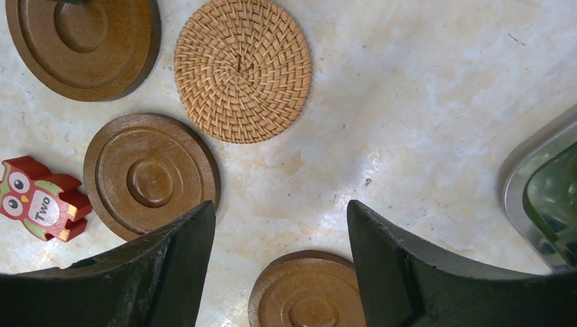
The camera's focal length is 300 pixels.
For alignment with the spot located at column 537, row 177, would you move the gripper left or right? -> Right.
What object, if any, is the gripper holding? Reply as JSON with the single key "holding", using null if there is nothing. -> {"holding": null}
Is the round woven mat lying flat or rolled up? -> Lying flat
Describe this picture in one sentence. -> Two dark gripper fingers hover over a pale mottled surface with round brown wooden discs, a circular woven mat, a red owl block marked "TWO" and part of a green container at the right edge.
